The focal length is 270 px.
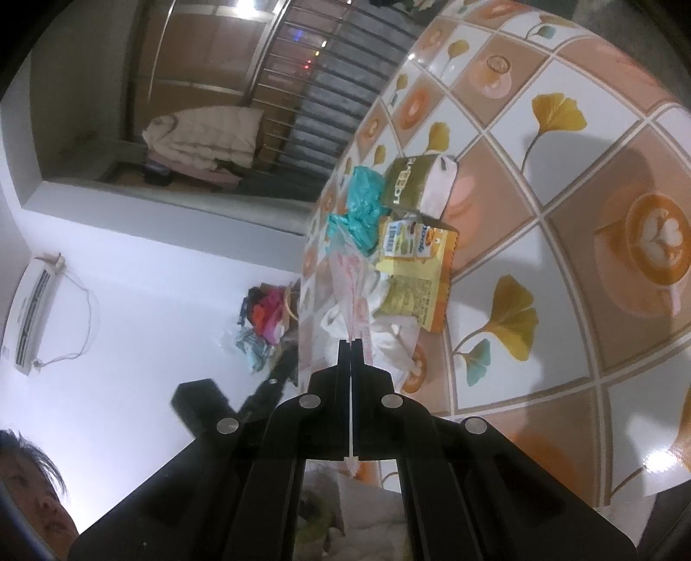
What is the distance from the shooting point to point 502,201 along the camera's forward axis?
139mm

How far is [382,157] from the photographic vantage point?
0.322m

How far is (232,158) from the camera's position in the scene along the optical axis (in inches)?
66.03

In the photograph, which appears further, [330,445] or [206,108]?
[206,108]

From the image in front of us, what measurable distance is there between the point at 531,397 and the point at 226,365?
5.250 ft

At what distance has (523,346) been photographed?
0.111 meters

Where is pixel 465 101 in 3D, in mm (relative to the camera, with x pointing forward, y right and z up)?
(177, 98, 160)

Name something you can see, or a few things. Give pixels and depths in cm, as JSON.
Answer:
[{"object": "green tissue pack", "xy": [415, 186], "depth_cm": 19.8}, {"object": "yellow snack wrapper", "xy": [415, 276], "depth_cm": 20.9}]

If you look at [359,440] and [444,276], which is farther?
[444,276]

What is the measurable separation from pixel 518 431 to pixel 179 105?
2.720 metres

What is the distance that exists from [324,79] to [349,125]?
0.503 m

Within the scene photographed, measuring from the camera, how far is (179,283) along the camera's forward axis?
135.1cm

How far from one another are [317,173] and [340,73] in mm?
1063

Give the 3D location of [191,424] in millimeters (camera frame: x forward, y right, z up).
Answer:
(239, -189, -163)

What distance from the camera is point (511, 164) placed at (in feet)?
0.433

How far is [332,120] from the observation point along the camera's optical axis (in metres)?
2.018

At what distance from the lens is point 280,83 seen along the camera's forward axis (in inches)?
65.72

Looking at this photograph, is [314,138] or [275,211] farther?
[314,138]
